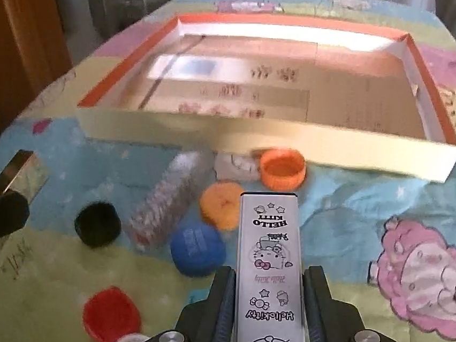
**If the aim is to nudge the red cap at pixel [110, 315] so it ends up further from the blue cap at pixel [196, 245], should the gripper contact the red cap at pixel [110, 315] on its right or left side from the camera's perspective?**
right

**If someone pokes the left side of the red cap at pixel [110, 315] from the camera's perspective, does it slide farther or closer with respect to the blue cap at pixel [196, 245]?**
closer

